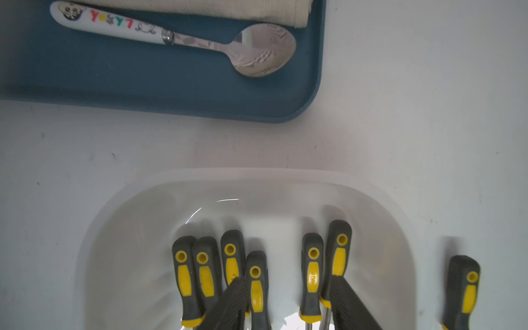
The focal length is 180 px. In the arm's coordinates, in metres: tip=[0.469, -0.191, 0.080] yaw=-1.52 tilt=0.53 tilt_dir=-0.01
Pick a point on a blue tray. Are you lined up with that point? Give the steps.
Blue tray: at (142, 82)
Going straight down, the gripper lands at: (272, 242)
Error right in the image ~ -0.110 m
Error up in the image ~ 0.126 m
Image right, in the arm's axes = (cos(yaw), sin(yaw)) = (cos(-1.52), sin(-1.52)) = (0.051, -0.999)
Image up, in the arm's axes = (-sin(yaw), cos(yaw)) = (0.999, 0.051)
Move = error right * image right + error up * image up = -0.110 * (0.051, -0.999) + 0.126 * (0.999, 0.051) = (0.120, 0.116) m
Goal = tip + move = (0.469, -0.191) + (0.120, 0.116) = (0.589, -0.075) m
Length of the move = sqrt(0.120**2 + 0.116**2) = 0.167 m
Lined up (within 0.02 m)? 0.167 >= 0.02, so no
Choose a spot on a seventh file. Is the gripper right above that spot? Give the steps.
Seventh file: at (464, 286)
Going straight down, the gripper lands at: (272, 242)
Error right in the image ~ 0.153 m
Error up in the image ~ -0.031 m
Image right, in the arm's axes = (cos(yaw), sin(yaw)) = (cos(-1.52), sin(-1.52)) = (0.051, -0.999)
Image up, in the arm's axes = (-sin(yaw), cos(yaw)) = (0.999, 0.051)
Move = error right * image right + error up * image up = 0.153 * (0.051, -0.999) + (-0.031) * (0.999, 0.051) = (-0.023, -0.154) m
Goal = tip + move = (0.469, -0.191) + (-0.023, -0.154) = (0.446, -0.345) m
Length of the move = sqrt((-0.023)**2 + (-0.154)**2) = 0.156 m
Lined up (within 0.02 m)? 0.156 >= 0.02, so no
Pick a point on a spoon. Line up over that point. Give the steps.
Spoon: at (257, 54)
Going straight down, the gripper lands at: (272, 242)
Error right in the image ~ -0.012 m
Error up in the image ~ 0.143 m
Image right, in the arm's axes = (cos(yaw), sin(yaw)) = (cos(-1.52), sin(-1.52)) = (0.051, -0.999)
Image up, in the arm's axes = (-sin(yaw), cos(yaw)) = (0.999, 0.051)
Move = error right * image right + error up * image up = -0.012 * (0.051, -0.999) + 0.143 * (0.999, 0.051) = (0.142, 0.019) m
Goal = tip + move = (0.469, -0.191) + (0.142, 0.019) = (0.611, -0.172) m
Length of the move = sqrt(0.142**2 + 0.019**2) = 0.143 m
Lined up already (within 0.02 m)? 0.143 >= 0.02, so no
